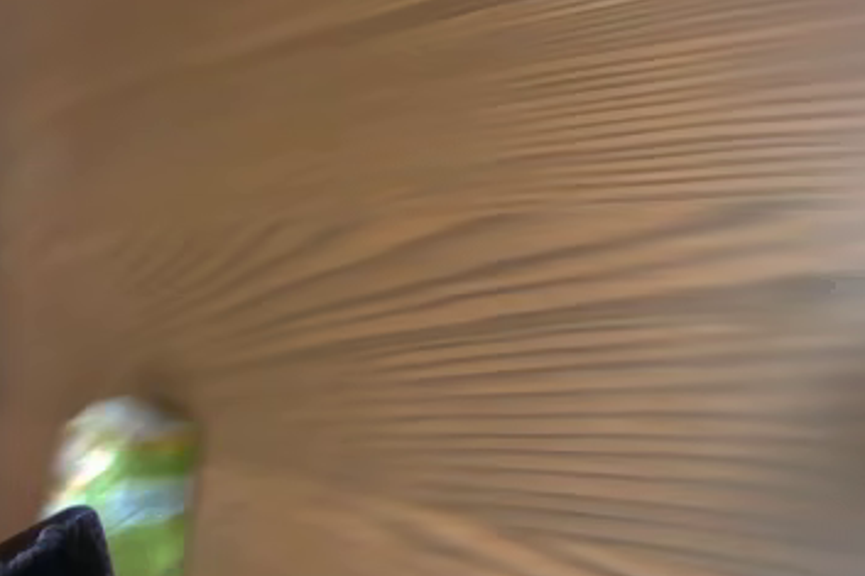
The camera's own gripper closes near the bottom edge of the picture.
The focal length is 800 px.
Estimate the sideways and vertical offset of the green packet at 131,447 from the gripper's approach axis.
178 mm left, then 173 mm down
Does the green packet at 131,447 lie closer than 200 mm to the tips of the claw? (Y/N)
N
